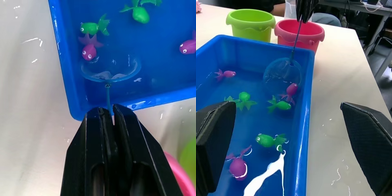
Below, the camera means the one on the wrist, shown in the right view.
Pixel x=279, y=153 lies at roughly two hundred seven millimetres from the camera.
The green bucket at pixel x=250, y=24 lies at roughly three hundred forty-six millimetres from the camera.
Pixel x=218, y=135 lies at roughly sixty-six millimetres from the camera.
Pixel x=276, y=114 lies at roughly two hundred fifty-three millimetres from the camera.
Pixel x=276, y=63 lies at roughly three hundred ten millimetres from the camera.
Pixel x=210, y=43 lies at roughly two hundred seventy-two millimetres from the camera.
